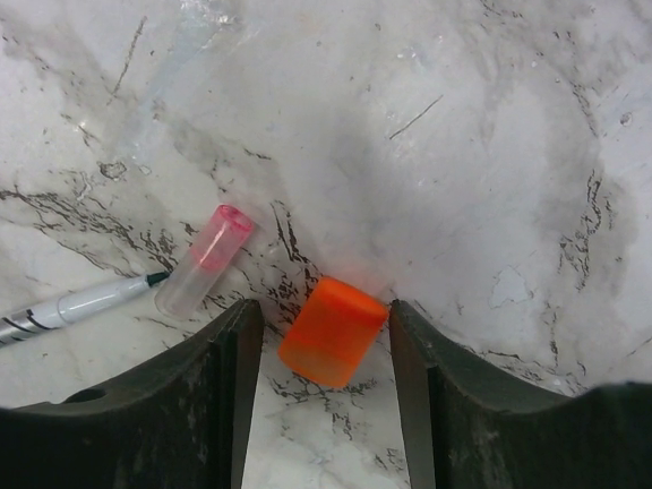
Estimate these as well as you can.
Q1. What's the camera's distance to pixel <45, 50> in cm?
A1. 12.6 cm

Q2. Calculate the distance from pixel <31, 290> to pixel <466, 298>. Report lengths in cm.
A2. 14.8 cm

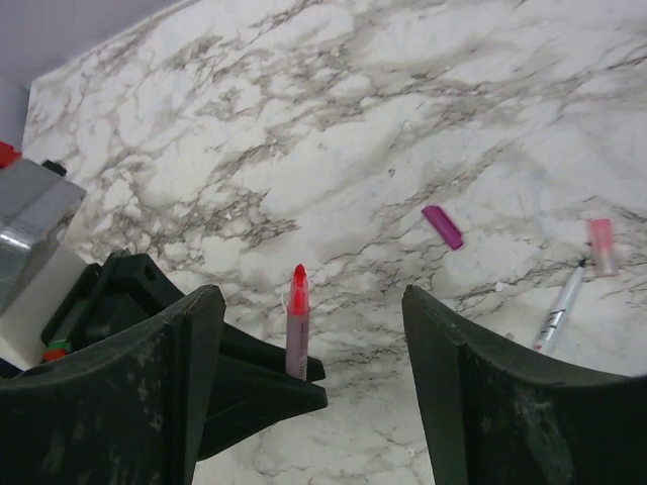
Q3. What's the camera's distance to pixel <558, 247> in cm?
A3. 28.8 cm

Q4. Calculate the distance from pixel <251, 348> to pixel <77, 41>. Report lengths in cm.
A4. 66.3 cm

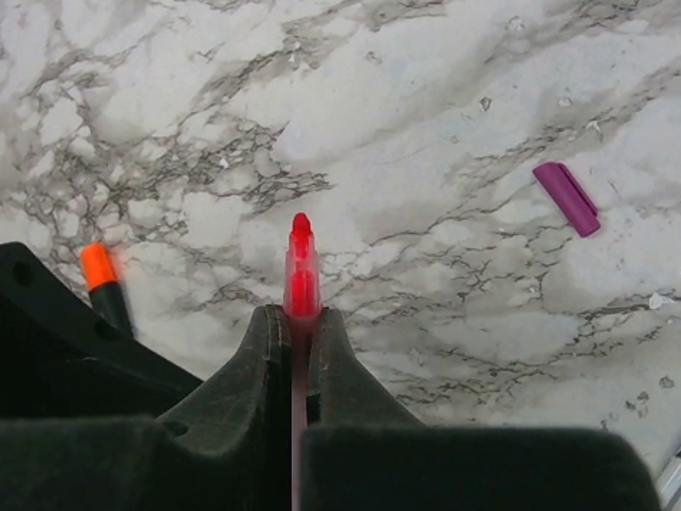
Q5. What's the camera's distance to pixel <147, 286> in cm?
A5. 42.6 cm

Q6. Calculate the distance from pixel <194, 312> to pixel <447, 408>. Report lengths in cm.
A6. 19.2 cm

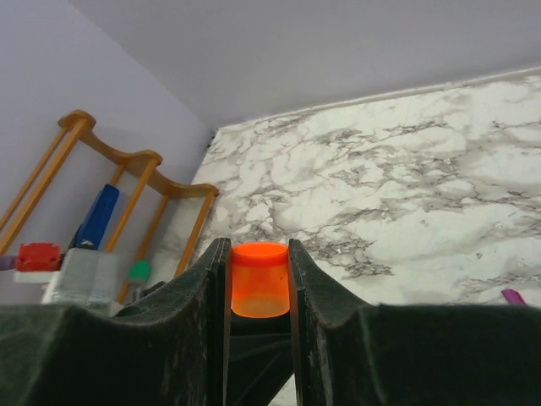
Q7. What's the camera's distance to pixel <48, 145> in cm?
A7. 65.3 cm

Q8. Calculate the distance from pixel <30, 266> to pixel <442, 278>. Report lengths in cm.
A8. 41.4 cm

